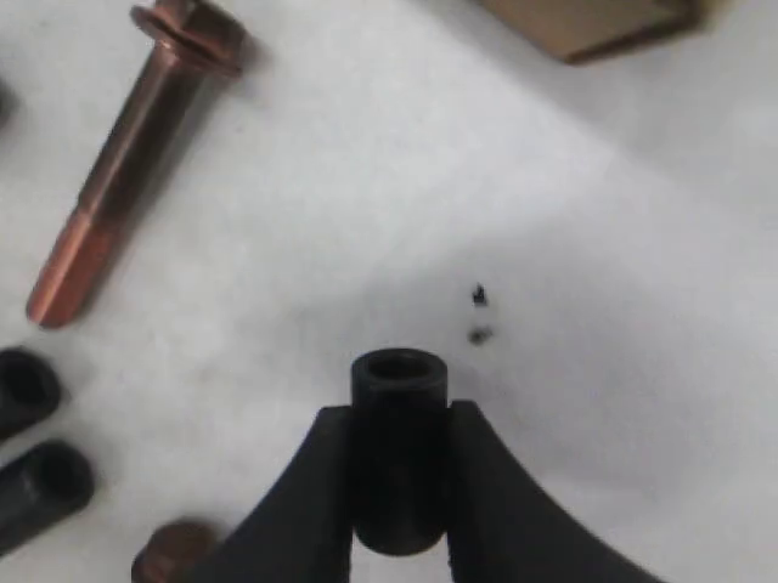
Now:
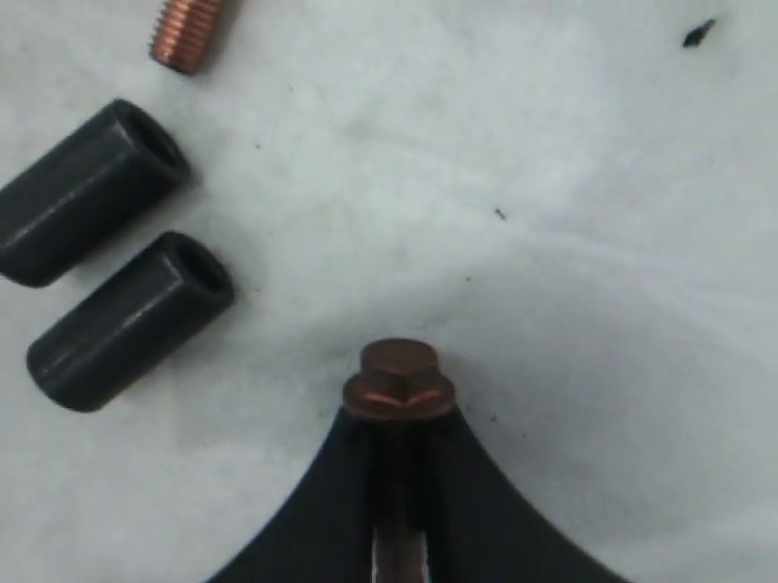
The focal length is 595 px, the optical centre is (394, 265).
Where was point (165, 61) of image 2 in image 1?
[39, 322]
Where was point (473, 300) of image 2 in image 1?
hidden
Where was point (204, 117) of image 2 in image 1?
[76, 351]
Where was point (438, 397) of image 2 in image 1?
moved
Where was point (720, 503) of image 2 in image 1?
out of view
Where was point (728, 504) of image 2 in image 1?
out of view
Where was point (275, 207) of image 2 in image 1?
[132, 422]
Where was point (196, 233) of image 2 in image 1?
[64, 436]
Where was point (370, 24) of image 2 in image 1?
[219, 299]
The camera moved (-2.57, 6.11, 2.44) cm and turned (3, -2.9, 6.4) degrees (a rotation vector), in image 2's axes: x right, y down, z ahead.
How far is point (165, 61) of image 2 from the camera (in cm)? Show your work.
In image 1: (39, 322)
Lens distortion: small
Corrected for the turn = (39, 322) rotated by (-3, 2.9, -6.4) degrees = (86, 388)
Disparity in y = 388 - 61 = 327 px
Pixels from centre = 388 - 265 = 123 px
Depth = (focal length * move down - pixels from centre * move ahead) / disparity = (595 * 6.11 - 123 * 2.44) / 327 = (3635.45 - 300.12) / 327 = 3335.33 / 327 = 10.2 cm
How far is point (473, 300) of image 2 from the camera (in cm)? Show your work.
In image 1: hidden, so can't triangulate
Depth ≈ 11.9 cm
